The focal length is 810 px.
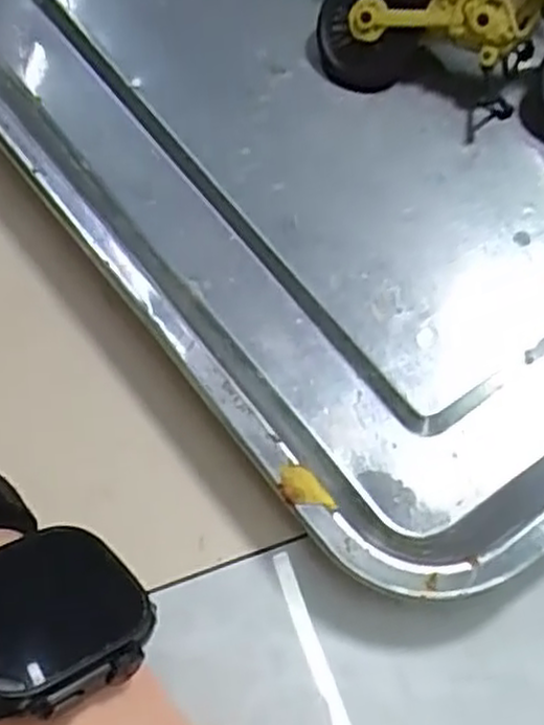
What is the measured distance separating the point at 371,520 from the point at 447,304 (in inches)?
3.31

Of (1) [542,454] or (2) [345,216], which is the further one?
(2) [345,216]

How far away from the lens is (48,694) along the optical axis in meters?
0.168

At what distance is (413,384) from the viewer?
10.90 inches

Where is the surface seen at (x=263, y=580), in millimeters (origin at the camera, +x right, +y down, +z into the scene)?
(-3, 69, 248)

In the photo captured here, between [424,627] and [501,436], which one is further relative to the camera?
[501,436]

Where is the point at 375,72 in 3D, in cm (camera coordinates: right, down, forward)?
(3.9, -10.7, 32.9)

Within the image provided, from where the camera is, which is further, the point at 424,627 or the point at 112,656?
the point at 424,627

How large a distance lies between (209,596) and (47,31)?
0.228m

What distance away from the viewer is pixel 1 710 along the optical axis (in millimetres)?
166

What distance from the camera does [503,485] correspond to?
259 millimetres

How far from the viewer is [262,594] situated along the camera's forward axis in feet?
0.804

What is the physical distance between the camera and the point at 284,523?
25.3 centimetres

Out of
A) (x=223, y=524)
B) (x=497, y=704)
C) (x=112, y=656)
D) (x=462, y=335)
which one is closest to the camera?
(x=112, y=656)

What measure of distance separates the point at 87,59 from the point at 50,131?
3.1 cm

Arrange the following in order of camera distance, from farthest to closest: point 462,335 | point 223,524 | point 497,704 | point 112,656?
point 462,335, point 223,524, point 497,704, point 112,656

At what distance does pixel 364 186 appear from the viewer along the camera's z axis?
12.20 inches

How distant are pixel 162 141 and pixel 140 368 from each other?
0.090 m

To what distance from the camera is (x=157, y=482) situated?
270 mm

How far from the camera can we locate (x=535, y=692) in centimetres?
22.8

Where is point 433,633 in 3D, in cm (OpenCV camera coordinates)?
(5.0, 8.5, 24.0)

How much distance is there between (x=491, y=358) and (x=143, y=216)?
14.2cm

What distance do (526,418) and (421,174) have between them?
0.102 metres
